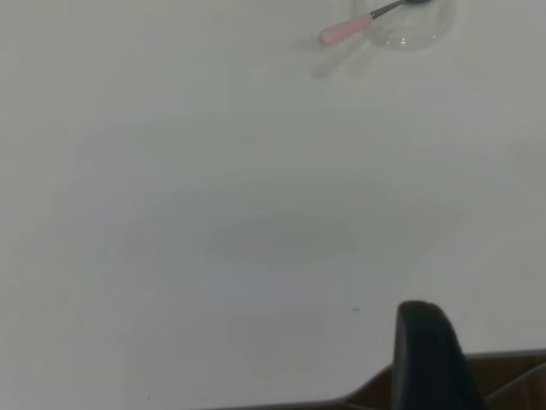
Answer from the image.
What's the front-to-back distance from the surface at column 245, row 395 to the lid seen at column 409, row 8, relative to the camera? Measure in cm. 13.0
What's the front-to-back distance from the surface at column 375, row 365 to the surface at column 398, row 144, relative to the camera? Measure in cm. 7.0
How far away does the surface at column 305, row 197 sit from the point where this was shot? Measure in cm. 51.1
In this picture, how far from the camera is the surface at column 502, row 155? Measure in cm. 52.0
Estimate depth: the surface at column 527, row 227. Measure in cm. 49.4
